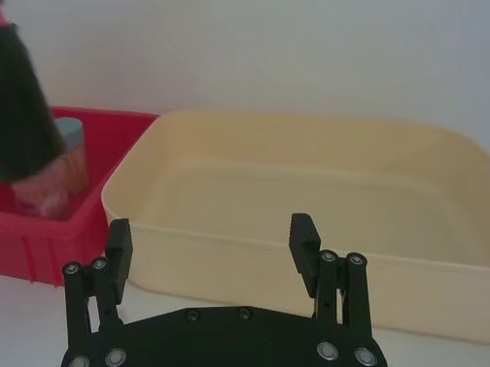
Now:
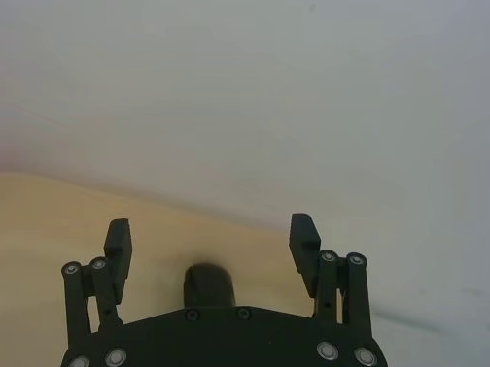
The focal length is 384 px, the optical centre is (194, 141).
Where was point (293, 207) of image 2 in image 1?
[409, 114]
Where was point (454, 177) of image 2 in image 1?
out of view
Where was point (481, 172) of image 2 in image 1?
out of view
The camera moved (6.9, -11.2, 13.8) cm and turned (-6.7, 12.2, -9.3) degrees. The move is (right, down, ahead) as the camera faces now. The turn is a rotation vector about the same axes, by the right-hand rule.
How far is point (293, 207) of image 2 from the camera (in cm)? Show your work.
In image 1: (409, 114)
Lens distortion: small
Corrected for the turn = (409, 114) rotated by (6.7, -12.2, 9.3) degrees = (318, 99)
Disparity in y = 99 - 207 = -108 px
Pixels from centre = 99 - 141 = -42 px
Depth = (focal length × move down - pixels from centre × move ahead) / disparity = (384 × (-11.2) - (-42) × 13.8) / (-108) = (-4300.8 - (-579.6)) / (-108) = -3721.2 / (-108) = 34.5 cm
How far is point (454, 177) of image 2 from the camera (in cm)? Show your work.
In image 1: out of view, so can't triangulate
Depth ≈ 30.3 cm
